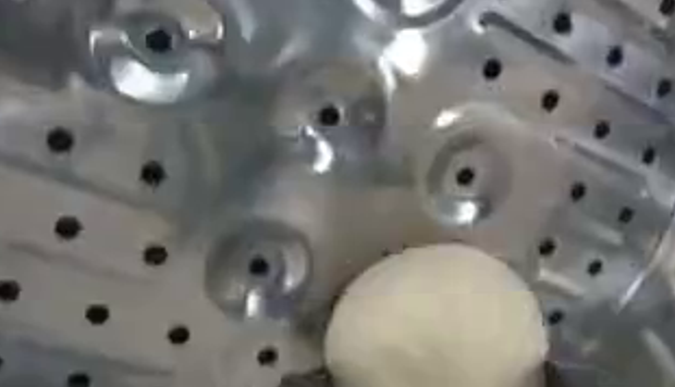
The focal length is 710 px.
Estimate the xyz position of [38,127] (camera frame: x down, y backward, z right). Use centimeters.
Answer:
(-1.7, -19.0, -7.6)

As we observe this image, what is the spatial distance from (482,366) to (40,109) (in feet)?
0.442

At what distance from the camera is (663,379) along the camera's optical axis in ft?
0.747

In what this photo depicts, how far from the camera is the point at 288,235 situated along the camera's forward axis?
0.714ft

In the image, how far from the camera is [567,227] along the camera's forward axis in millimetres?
243

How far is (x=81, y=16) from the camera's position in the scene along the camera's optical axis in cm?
18.3

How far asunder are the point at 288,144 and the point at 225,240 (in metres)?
0.034

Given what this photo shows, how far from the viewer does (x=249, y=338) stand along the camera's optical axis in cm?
22.6

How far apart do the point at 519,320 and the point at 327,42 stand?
0.095 meters

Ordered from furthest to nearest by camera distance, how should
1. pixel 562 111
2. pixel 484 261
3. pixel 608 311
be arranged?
pixel 608 311
pixel 562 111
pixel 484 261

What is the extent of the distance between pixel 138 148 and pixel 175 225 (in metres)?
0.024

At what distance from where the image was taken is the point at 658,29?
0.751 feet

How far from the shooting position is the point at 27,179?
193 millimetres

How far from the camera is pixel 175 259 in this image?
211mm

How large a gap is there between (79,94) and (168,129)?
2.4cm

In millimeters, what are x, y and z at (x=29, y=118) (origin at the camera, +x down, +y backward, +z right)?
(-19, -188, -77)

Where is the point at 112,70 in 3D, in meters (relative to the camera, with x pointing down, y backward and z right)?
(-0.031, -0.189, -0.057)

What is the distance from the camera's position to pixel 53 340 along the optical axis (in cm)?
21.1

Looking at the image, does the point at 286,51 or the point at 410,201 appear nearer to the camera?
the point at 286,51

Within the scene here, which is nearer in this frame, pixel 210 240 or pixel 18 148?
pixel 18 148

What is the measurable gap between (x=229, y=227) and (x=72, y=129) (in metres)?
0.050

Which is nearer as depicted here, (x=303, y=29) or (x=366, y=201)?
(x=303, y=29)

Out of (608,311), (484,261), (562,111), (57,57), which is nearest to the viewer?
(57,57)
